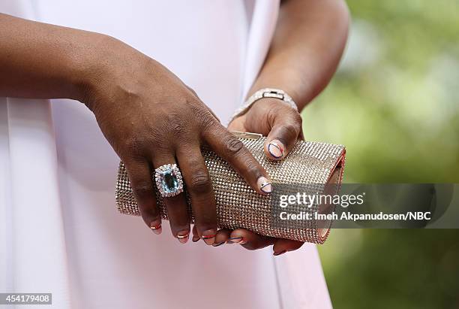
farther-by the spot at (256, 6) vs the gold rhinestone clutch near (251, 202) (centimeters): 20.9
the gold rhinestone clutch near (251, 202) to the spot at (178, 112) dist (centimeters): 9.7
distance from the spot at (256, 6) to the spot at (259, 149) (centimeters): 23.8
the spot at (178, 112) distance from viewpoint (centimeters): 78.8
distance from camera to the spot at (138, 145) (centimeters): 78.7
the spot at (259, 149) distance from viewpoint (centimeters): 82.4
